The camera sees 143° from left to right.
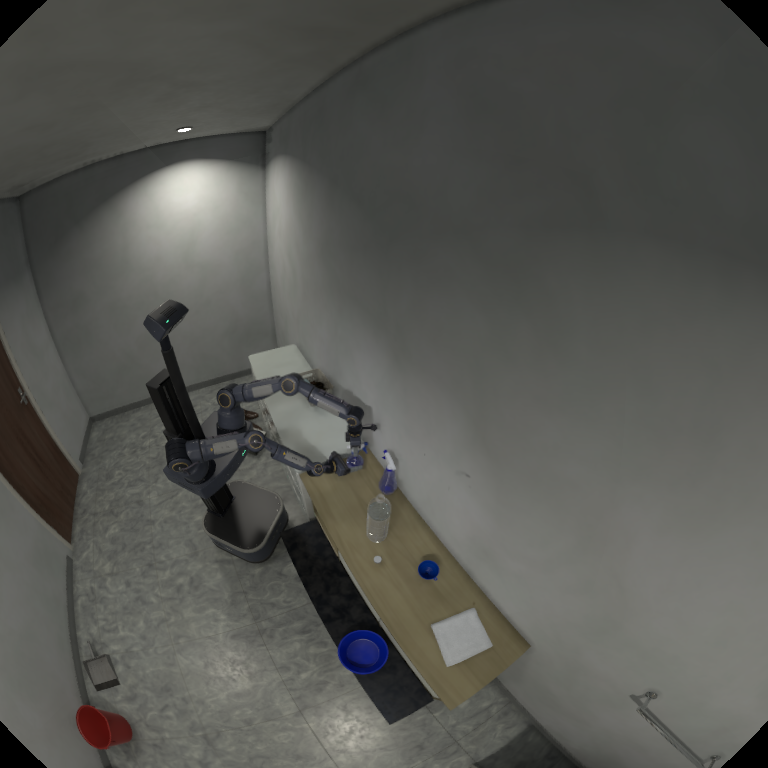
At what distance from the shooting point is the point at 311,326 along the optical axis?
1.96m

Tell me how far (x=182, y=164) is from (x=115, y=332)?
1682mm

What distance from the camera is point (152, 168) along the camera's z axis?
5.280 feet

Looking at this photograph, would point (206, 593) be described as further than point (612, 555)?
Yes

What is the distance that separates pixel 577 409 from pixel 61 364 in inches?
152.55

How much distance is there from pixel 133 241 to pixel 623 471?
3343 millimetres

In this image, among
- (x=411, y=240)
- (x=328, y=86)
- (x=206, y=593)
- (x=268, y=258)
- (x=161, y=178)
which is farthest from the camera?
(x=268, y=258)

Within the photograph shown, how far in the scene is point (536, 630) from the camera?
758 mm

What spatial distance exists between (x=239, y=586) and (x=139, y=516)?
104.4 cm

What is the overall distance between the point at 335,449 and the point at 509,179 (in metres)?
1.43

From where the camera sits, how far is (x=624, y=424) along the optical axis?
45.7cm

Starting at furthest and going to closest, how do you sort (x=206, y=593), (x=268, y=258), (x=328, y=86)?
(x=268, y=258) > (x=206, y=593) > (x=328, y=86)

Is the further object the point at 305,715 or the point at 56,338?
the point at 56,338

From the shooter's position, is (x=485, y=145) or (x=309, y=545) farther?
(x=309, y=545)

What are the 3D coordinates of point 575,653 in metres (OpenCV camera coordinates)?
(0.636, 0.896, 0.595)

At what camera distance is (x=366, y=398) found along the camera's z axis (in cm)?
148.0

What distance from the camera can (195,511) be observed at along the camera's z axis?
185.7 centimetres

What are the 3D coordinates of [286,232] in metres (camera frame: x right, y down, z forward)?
(-0.711, -1.104, 1.981)

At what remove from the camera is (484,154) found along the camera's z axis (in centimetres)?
53.8

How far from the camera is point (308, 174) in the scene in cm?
139.2

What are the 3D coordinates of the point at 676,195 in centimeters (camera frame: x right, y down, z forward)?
(45.1, -29.0, 25.2)

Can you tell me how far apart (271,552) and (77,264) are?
293.0cm

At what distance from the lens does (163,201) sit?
72.46 inches
